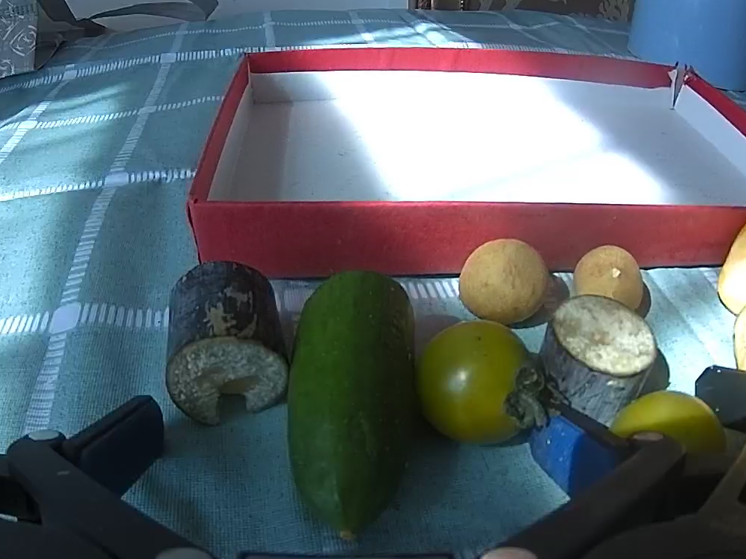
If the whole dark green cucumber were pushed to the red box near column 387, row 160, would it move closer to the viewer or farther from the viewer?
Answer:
farther
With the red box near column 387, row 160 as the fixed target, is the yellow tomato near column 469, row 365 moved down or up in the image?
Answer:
up
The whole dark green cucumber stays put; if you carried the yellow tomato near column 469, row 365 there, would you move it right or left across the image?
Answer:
left
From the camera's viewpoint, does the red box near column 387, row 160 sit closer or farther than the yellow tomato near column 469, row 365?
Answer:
farther
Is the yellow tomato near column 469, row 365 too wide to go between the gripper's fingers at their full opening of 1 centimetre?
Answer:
yes
